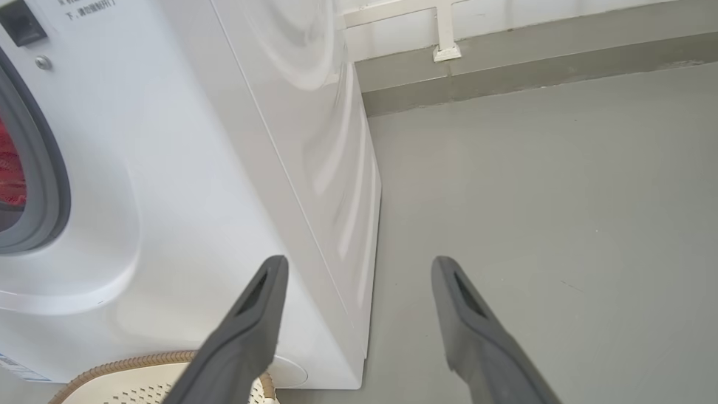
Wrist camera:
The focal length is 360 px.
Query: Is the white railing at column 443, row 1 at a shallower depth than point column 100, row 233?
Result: no
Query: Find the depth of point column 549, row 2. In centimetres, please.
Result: Around 99.1 cm.
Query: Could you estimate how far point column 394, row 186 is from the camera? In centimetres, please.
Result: It's 73.8 cm away.
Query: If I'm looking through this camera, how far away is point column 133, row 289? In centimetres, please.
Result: Around 30.7 cm.
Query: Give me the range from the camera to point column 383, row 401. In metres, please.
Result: The camera is 0.415 m from point column 383, row 401.
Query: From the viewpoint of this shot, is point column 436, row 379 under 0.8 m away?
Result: yes
